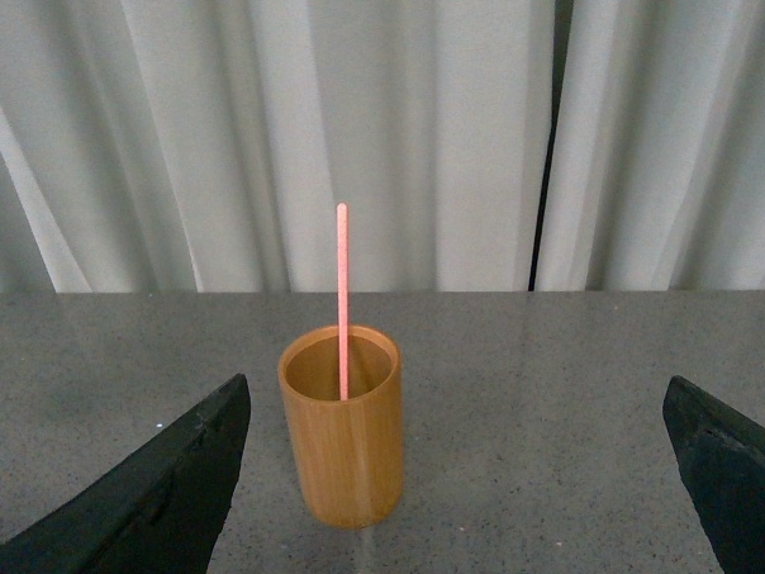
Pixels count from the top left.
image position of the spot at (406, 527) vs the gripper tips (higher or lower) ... Lower
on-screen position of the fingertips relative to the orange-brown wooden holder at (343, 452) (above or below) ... Above
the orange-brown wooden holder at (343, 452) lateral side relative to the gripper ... Left
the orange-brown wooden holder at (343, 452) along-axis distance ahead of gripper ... 0.146 meters
